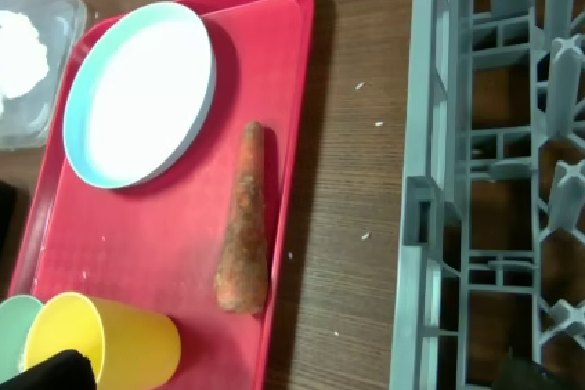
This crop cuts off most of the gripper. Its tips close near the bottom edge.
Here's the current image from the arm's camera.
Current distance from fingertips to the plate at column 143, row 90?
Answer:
39.6 cm
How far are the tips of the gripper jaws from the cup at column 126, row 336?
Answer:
22.1 cm
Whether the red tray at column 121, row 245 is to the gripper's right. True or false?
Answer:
false
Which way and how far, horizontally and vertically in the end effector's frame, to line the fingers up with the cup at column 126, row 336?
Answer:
10.5 cm left, 12.1 cm down
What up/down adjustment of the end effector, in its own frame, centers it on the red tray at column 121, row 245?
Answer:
12.3 cm down
